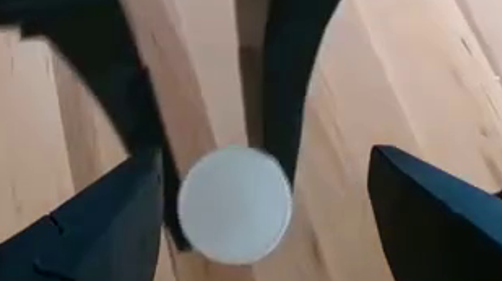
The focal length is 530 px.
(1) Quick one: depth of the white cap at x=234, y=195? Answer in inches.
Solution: The white cap at x=234, y=195 sits about 4.5 in away.
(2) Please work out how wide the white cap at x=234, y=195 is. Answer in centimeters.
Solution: Something like 2.5 cm.
